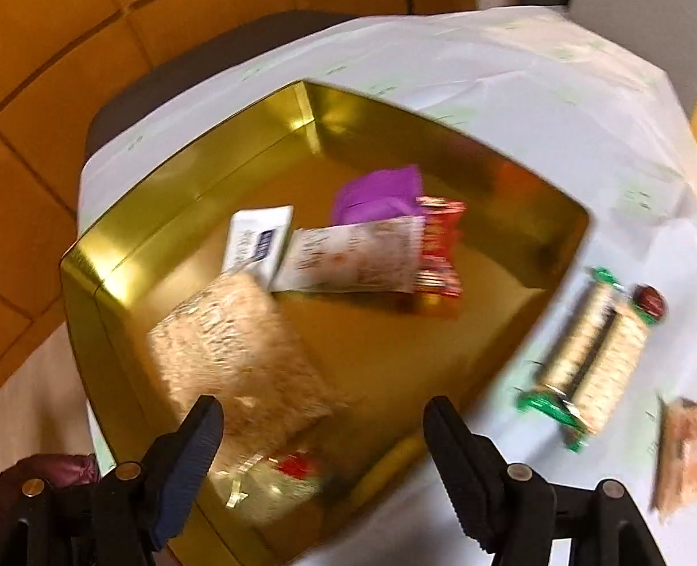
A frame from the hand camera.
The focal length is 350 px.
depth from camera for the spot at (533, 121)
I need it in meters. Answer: approximately 0.287 m
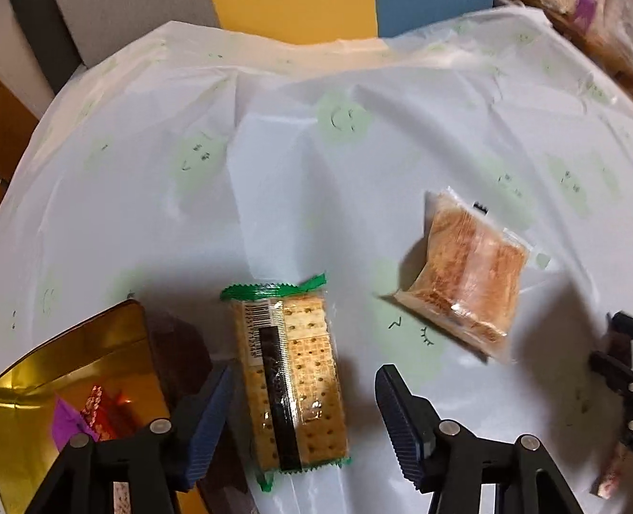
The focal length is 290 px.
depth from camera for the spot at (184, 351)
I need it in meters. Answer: approximately 0.151 m
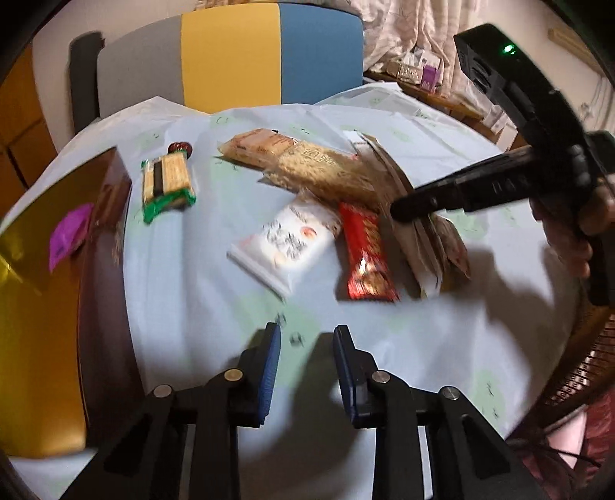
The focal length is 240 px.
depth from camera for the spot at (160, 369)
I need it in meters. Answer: approximately 0.109 m
